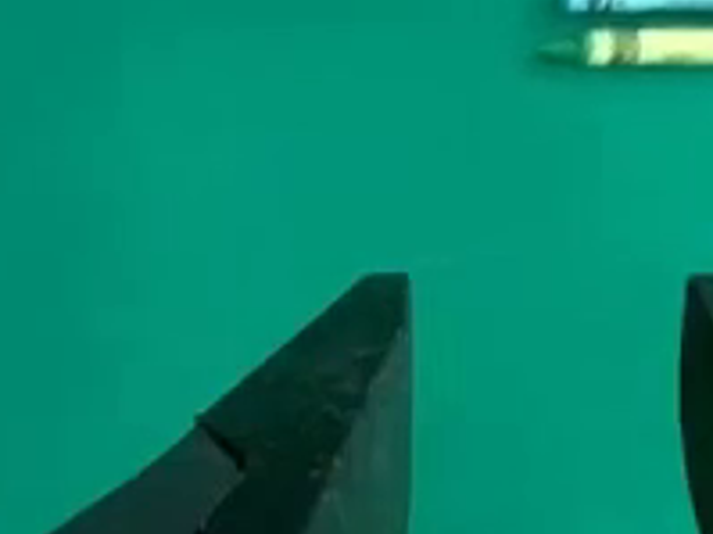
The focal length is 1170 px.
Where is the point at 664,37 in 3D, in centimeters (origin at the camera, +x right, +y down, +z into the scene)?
(7.4, -5.5, 27.0)

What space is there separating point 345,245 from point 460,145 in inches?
1.41

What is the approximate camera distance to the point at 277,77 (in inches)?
10.43

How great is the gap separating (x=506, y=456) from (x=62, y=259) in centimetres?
10.0

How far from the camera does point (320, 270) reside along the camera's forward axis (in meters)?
0.253

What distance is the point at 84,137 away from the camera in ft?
0.842

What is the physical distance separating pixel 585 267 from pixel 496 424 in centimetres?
4.1

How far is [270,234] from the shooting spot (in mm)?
254

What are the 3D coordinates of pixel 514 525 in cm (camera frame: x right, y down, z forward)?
(3.3, 5.2, 24.1)

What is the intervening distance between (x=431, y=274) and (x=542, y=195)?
0.106 feet

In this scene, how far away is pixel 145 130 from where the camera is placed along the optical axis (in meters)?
0.258

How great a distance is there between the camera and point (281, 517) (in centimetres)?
6.6

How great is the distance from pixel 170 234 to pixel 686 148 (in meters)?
0.120

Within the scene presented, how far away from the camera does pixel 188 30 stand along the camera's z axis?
26.6cm

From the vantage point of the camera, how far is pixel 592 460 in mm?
246

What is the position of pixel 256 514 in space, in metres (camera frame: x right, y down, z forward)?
(-0.005, 0.013, 0.066)

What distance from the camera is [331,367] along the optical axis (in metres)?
0.085

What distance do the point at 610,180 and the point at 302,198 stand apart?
0.071m
